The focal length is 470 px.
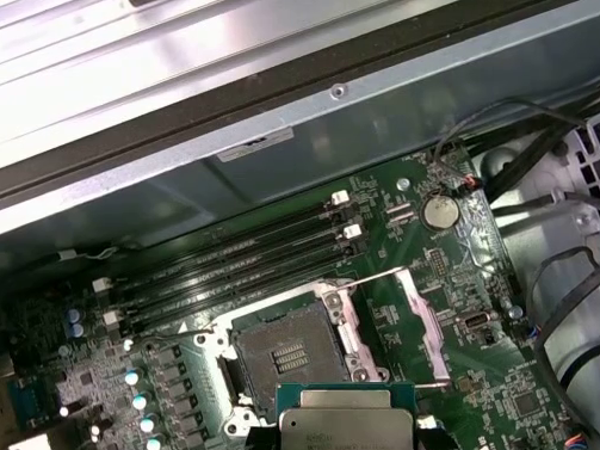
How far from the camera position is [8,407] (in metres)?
0.27

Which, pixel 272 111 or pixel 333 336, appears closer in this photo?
pixel 272 111

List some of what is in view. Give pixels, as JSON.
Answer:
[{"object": "cpu cover", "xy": [424, 321]}]

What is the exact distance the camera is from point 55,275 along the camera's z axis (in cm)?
27.5

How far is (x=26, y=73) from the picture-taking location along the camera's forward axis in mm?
325

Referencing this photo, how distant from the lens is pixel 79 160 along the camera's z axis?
0.466 ft

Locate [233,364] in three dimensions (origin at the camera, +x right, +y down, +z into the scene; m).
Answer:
(-0.040, 0.083, 0.279)

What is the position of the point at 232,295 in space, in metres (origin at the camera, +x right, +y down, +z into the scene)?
(-0.041, 0.043, 0.284)

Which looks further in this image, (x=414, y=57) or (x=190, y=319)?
(x=190, y=319)

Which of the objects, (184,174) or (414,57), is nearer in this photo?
(414,57)

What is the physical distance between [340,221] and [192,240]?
9.1cm

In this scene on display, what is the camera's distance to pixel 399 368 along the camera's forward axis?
275mm

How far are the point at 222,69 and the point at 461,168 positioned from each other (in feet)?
0.55

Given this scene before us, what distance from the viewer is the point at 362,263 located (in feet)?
0.93

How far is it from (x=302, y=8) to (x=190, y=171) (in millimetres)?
196

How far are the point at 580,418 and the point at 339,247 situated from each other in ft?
0.55

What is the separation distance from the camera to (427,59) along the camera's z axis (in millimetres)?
142

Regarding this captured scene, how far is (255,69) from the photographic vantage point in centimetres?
31.5
